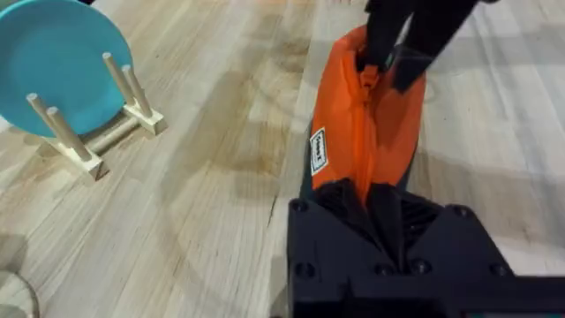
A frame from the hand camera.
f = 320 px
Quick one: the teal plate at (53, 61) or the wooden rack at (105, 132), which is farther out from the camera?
The wooden rack.

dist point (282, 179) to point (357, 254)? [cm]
~18.1 centimetres.

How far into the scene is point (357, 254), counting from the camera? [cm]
~11.0 centimetres.

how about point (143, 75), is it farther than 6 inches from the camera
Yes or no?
Yes.

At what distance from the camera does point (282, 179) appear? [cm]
~28.9 centimetres.

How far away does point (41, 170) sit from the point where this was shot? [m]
~0.287 metres.

